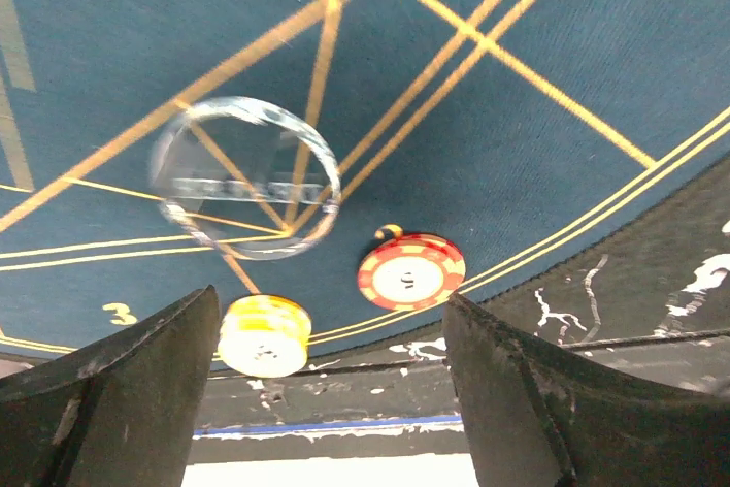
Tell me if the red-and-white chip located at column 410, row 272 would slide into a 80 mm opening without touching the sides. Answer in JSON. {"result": true}
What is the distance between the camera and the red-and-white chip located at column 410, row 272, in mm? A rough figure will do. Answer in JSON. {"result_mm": 181}
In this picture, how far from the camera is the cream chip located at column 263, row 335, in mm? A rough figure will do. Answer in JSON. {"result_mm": 201}
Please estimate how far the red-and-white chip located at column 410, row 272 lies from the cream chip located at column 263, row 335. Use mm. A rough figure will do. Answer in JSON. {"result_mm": 72}
